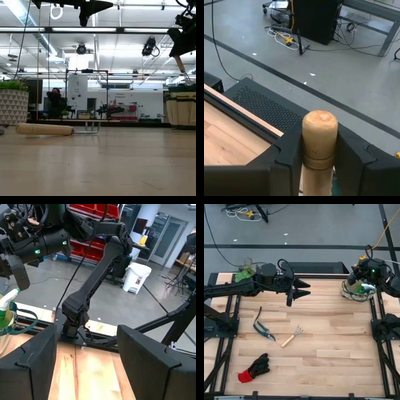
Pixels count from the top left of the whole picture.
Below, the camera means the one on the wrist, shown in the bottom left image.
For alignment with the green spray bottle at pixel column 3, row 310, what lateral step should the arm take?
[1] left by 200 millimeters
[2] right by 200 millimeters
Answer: 1
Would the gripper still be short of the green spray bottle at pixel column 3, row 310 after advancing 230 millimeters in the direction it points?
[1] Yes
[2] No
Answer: 1
